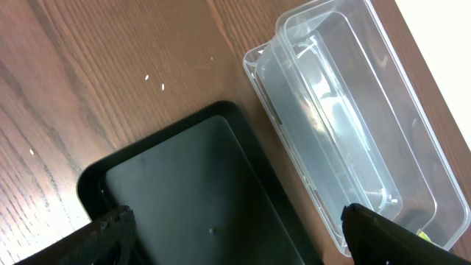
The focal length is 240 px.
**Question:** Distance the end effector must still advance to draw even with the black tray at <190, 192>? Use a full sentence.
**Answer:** The black tray at <190, 192> lies ahead of the gripper tips, along the gripper axis, by 0.158 meters.

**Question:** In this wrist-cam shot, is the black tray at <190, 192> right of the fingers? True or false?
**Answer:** False

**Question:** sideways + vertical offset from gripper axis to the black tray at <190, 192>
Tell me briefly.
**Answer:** It's 0.056 meters to the left and 0.120 meters down.

